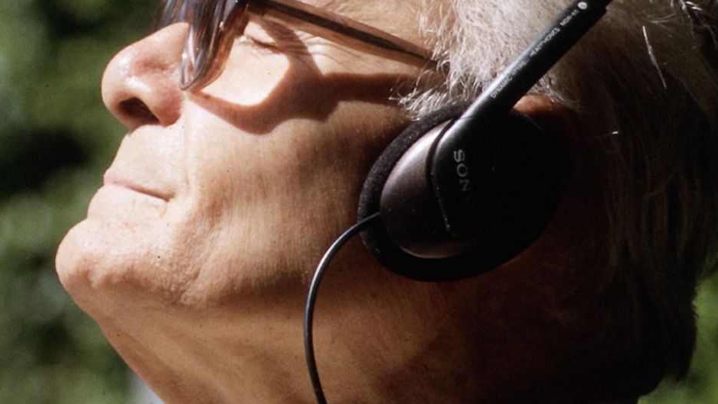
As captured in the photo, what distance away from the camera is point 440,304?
3108mm

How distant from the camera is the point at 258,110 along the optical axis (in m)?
3.12

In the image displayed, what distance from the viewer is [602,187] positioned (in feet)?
10.5

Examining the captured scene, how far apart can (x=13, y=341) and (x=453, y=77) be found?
20.6 feet

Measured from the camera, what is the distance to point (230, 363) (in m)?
3.17

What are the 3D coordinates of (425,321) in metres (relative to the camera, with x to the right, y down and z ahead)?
(0.07, 0.13, 3.11)

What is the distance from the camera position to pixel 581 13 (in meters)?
3.04

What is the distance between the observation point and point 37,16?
30.3 feet

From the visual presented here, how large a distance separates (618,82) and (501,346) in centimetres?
32

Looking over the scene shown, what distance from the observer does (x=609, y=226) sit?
323cm

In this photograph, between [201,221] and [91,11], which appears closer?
[201,221]

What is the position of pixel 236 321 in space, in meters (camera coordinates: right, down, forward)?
(-0.13, 0.13, 3.03)

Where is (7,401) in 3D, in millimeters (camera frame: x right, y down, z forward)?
(-1133, 641, 9331)

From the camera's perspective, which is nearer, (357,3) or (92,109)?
(357,3)

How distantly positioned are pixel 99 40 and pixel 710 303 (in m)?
3.81

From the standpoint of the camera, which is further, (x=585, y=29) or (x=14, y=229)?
(x=14, y=229)

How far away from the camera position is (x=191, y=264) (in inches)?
119

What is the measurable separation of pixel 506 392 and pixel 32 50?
20.1ft

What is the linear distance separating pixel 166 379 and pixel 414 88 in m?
0.49

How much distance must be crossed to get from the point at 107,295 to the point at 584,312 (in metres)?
0.54

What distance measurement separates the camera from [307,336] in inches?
117
